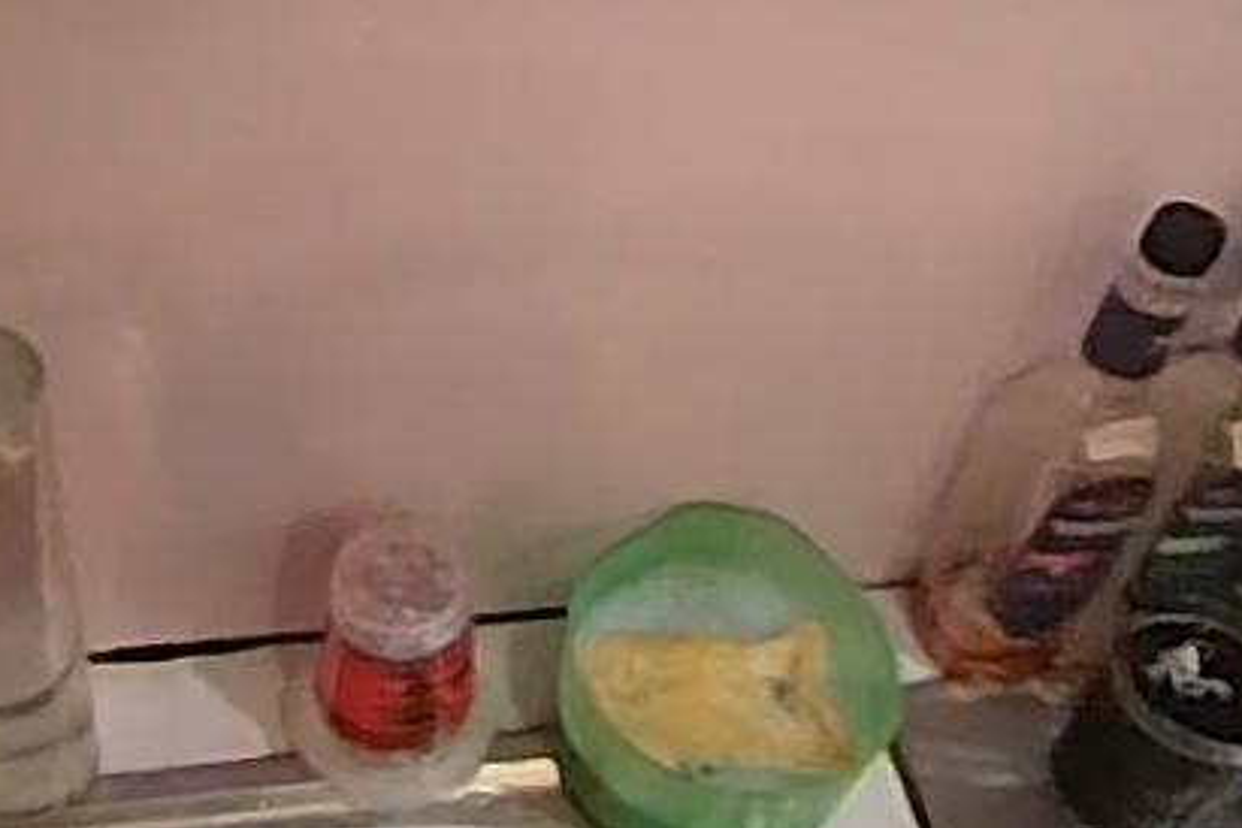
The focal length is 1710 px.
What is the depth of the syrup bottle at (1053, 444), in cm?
78.2
